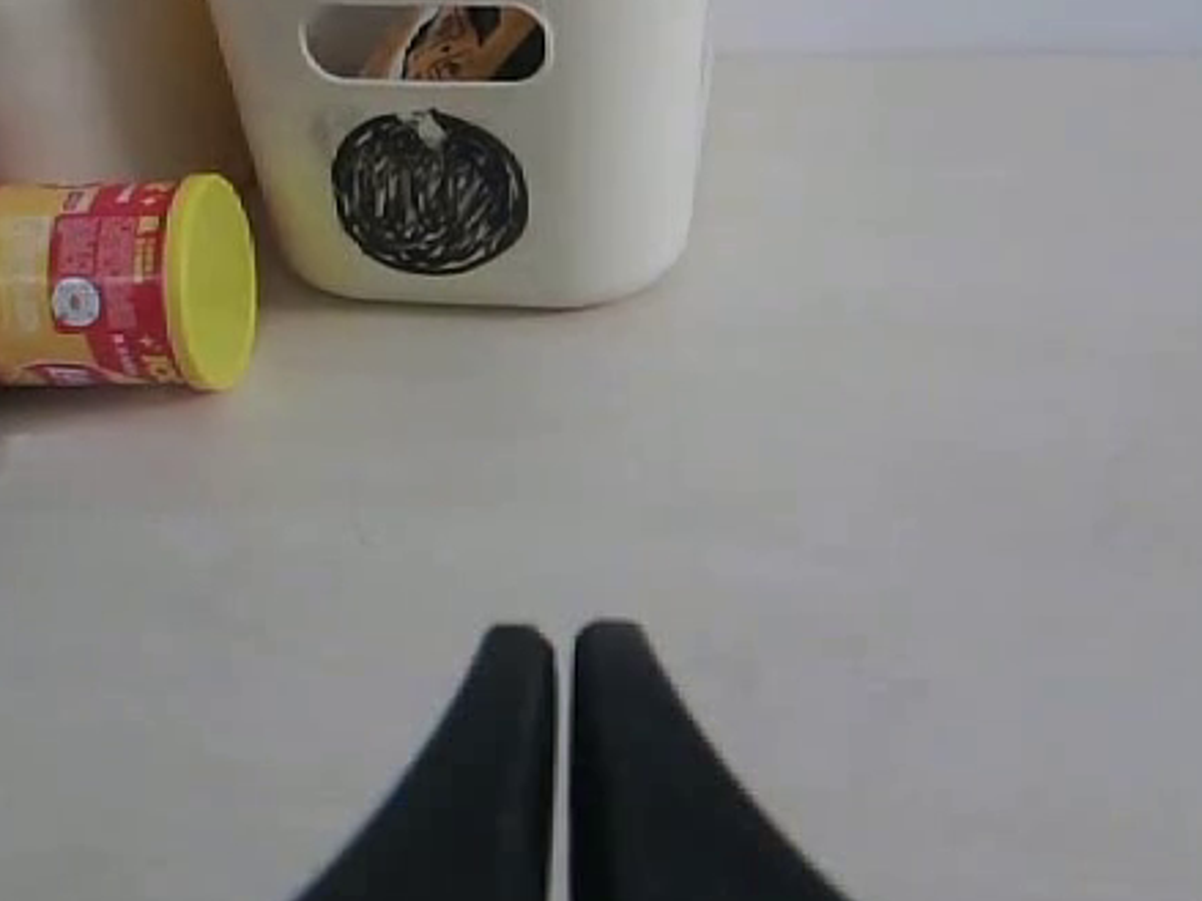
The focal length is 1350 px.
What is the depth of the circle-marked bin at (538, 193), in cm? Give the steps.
Real size ≈ 16.1 cm
Edges: (220, 31), (707, 31)
Apparent size = 707 - 220 = 487 px
Depth = focal length · real size / apparent size = 1350 · 16.1 / 487 = 44.6 cm
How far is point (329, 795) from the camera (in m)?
0.322
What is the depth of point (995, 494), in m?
0.397
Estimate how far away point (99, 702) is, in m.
0.350
